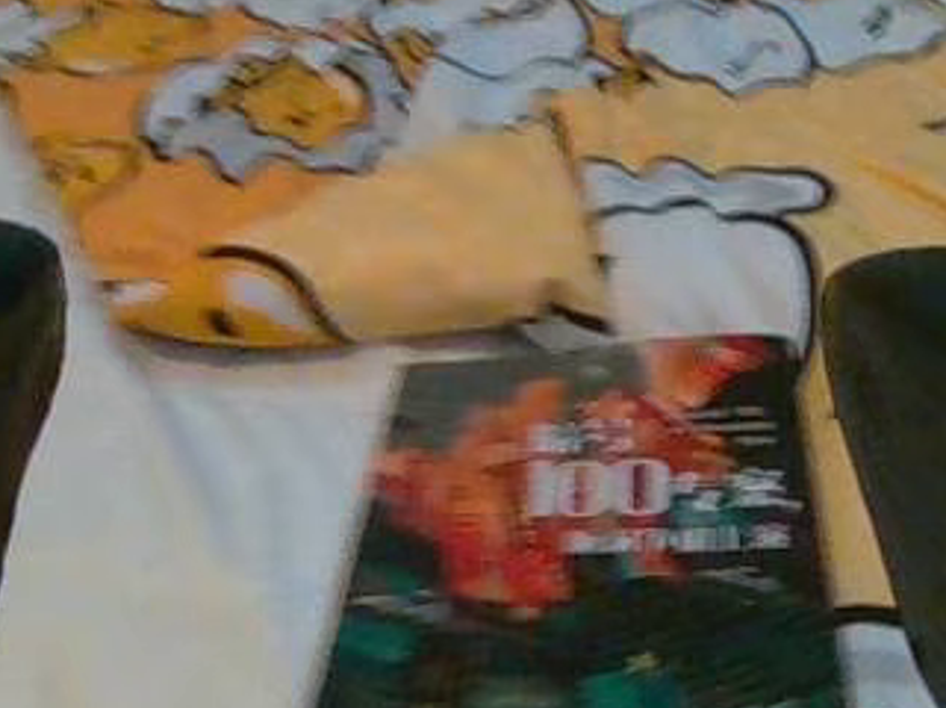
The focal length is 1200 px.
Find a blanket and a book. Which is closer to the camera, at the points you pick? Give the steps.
Blanket: at (461, 33), depth ~ 80.0 cm
Book: at (584, 685), depth ~ 33.0 cm
Compare the depths: 33.0 < 80.0
Answer: book
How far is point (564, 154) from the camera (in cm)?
54.9
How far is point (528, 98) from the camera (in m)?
0.680
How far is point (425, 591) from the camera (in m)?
0.369
